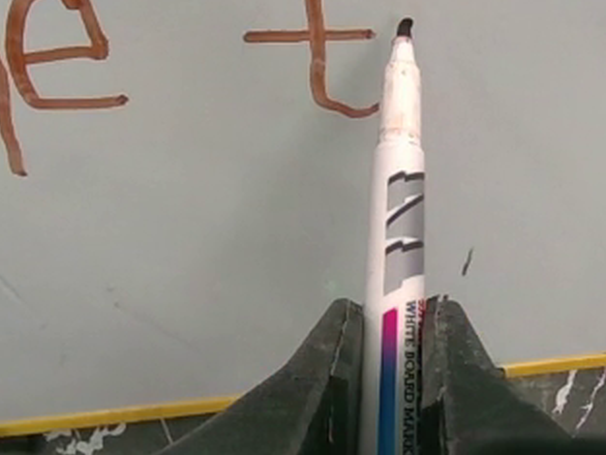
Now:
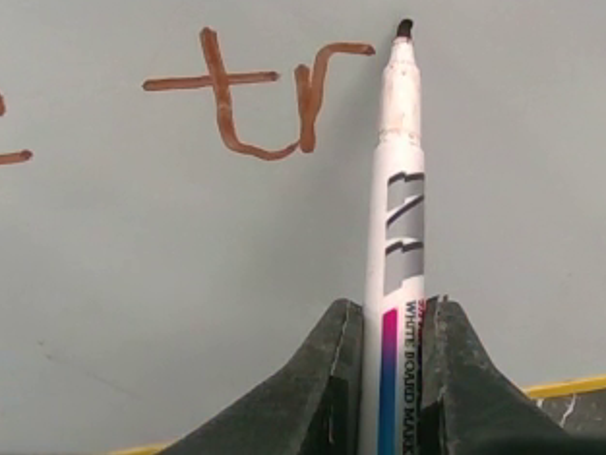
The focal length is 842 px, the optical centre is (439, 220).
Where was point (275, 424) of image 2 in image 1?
on the gripper
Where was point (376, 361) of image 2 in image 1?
on the gripper
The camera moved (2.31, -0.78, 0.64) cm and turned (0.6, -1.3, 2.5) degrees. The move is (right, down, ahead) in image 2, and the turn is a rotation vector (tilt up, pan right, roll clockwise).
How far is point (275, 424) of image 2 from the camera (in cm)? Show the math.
In image 1: it moves with the camera, so can't triangulate
Depth by eye ~ 8.9 cm
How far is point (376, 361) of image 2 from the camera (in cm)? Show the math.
In image 1: it moves with the camera, so can't triangulate
Depth by eye ~ 13.0 cm
